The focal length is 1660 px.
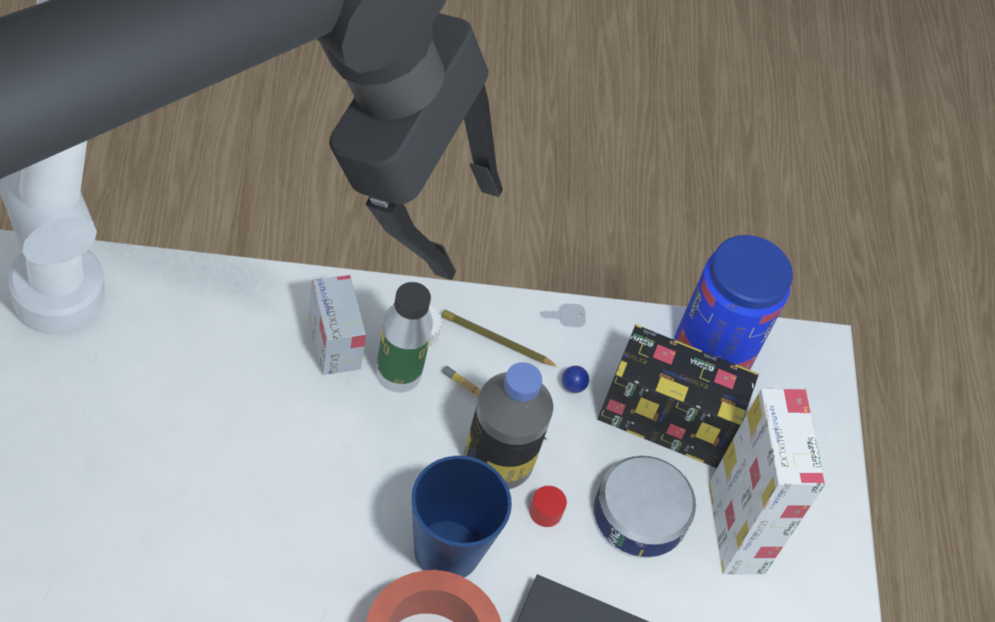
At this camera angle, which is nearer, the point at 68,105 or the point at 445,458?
the point at 68,105

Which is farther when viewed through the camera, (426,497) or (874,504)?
(874,504)

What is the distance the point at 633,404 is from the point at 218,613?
40.0 cm

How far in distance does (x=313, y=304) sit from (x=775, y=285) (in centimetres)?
40.8

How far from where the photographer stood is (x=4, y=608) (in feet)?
4.346

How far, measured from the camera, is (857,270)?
2.548m

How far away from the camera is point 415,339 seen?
4.653ft

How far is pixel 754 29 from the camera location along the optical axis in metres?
2.802

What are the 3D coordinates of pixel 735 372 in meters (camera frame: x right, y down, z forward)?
(0.210, 0.054, 1.459)

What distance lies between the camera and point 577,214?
8.291ft

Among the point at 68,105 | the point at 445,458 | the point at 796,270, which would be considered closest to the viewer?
the point at 68,105

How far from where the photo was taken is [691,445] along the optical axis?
1.480m

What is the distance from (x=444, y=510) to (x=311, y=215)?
111.2cm

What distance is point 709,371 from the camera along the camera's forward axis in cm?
145.6

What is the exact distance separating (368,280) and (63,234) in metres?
0.304

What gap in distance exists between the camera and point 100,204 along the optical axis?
2406 millimetres

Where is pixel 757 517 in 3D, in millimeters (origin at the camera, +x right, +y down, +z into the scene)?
(211, 167, 1346)
